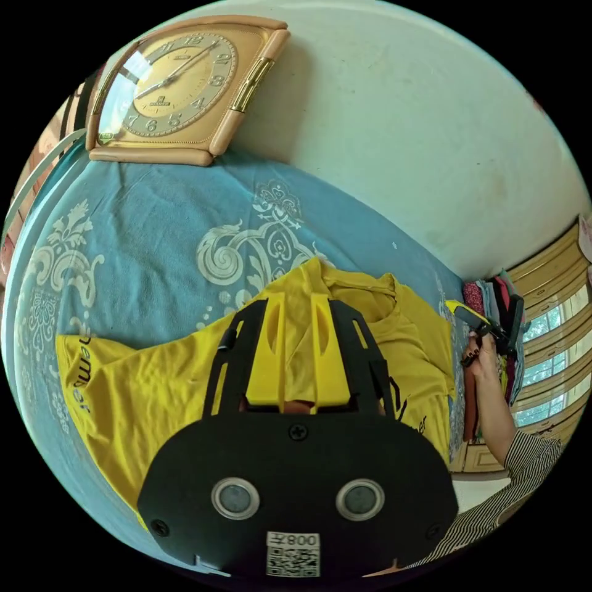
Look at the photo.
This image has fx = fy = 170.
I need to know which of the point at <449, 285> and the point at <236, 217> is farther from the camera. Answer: The point at <449, 285>
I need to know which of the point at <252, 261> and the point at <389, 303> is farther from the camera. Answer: The point at <389, 303>
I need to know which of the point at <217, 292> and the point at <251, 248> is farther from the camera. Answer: The point at <251, 248>
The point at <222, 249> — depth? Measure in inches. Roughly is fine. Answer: 12 in
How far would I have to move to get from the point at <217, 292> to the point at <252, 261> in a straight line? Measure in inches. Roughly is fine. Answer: 3 in
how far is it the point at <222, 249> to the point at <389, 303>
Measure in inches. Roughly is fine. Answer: 17 in
